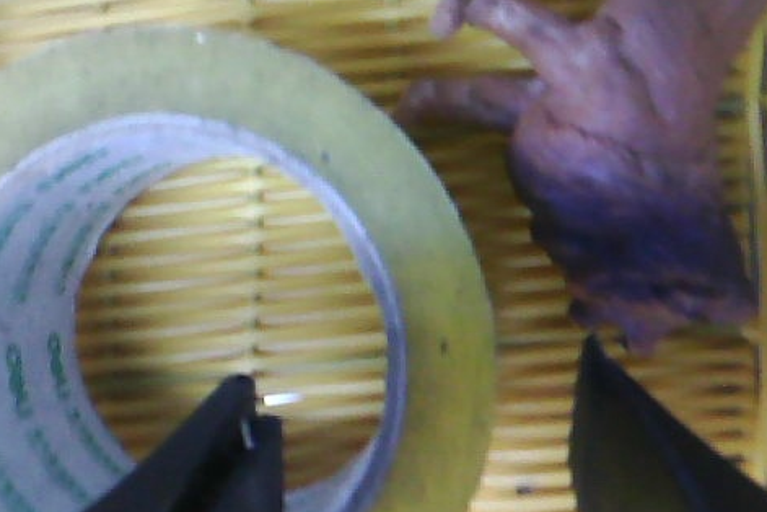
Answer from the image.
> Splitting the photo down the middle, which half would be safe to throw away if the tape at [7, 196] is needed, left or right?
right
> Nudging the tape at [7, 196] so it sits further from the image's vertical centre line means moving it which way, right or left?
left
